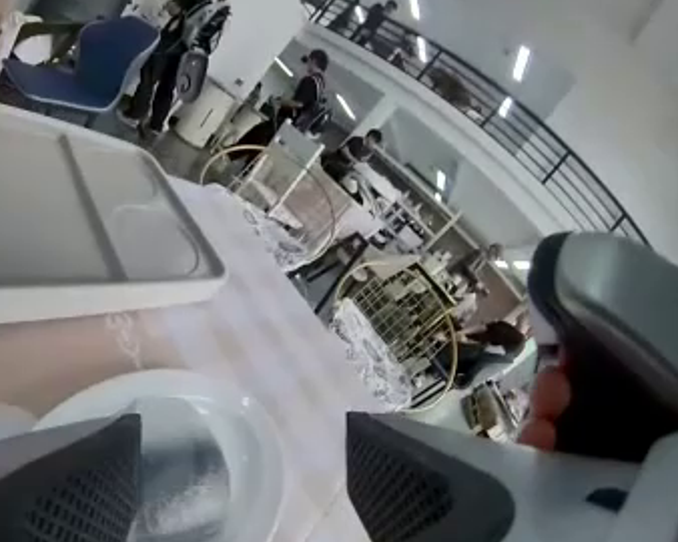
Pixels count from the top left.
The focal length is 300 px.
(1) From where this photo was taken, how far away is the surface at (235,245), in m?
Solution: about 0.37 m
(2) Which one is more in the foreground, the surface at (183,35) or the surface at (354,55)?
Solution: the surface at (183,35)
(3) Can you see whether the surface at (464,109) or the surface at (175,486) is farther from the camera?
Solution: the surface at (464,109)
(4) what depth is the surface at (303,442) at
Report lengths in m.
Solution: about 0.22 m
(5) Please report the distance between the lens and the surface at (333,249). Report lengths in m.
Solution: about 1.86 m
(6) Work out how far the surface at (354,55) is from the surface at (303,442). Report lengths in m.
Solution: about 5.78 m
